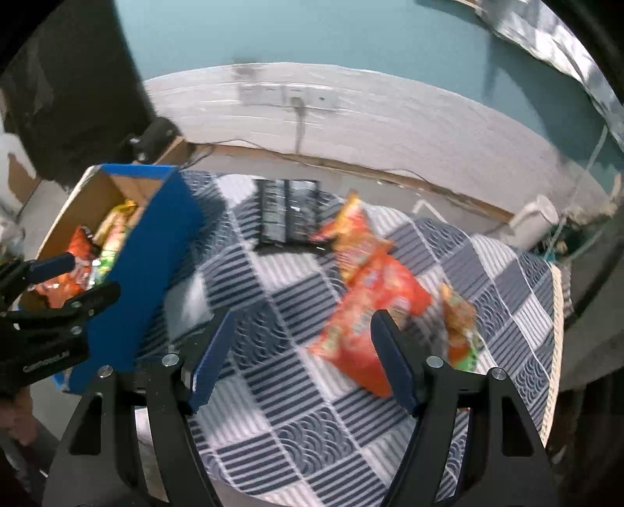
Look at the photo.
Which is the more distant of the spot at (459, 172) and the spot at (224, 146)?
the spot at (224, 146)
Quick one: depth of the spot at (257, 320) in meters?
0.269 metres
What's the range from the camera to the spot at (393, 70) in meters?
0.482 metres
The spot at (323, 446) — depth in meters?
0.200 metres
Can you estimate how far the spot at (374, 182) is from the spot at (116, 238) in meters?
0.823 metres
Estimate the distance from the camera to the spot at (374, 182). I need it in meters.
0.842 metres
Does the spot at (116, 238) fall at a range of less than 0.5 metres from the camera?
yes
